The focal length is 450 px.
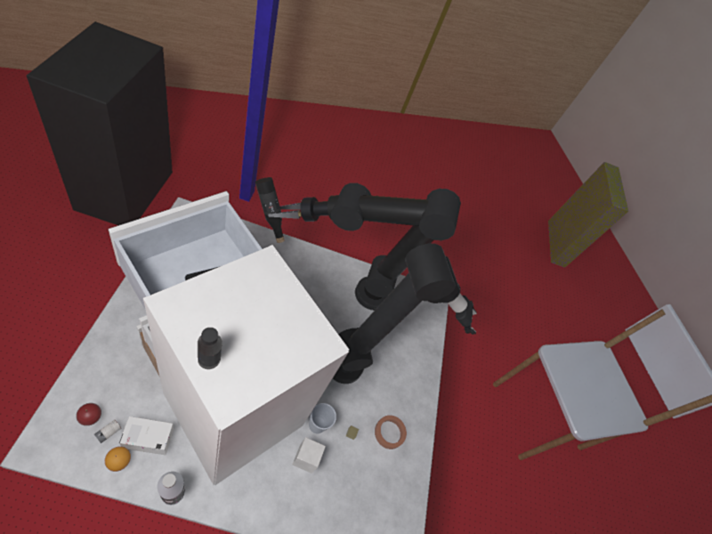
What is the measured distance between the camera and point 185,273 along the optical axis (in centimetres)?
115.1

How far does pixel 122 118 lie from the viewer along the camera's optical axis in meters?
1.956

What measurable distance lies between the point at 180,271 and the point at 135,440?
498mm

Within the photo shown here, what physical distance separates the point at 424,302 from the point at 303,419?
738mm

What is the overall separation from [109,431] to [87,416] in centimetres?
7.3

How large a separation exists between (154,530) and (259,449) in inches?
32.79

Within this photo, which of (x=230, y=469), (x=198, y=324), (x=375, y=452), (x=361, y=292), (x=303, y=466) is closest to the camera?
(x=198, y=324)

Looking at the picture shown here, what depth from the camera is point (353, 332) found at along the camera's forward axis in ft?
4.828

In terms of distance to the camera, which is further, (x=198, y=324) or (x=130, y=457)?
(x=130, y=457)

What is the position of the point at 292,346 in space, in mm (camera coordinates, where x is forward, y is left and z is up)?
(965, 135, -169)

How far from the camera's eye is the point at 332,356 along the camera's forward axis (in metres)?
0.977

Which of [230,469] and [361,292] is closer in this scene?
[230,469]

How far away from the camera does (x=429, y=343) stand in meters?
1.757

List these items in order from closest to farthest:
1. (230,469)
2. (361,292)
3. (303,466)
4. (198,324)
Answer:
(198,324) < (230,469) < (303,466) < (361,292)

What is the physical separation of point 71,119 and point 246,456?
1590 mm

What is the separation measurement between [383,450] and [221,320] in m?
0.804

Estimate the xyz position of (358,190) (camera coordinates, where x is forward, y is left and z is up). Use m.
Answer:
(1.478, -0.007, 0.250)

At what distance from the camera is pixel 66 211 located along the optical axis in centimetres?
240.0

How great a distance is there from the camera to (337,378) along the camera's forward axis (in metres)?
1.544

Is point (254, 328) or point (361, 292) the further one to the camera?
point (361, 292)

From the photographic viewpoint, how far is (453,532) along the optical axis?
2.022m

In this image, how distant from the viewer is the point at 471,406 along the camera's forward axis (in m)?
2.395

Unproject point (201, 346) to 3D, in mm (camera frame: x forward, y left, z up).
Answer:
(823, 280, -144)
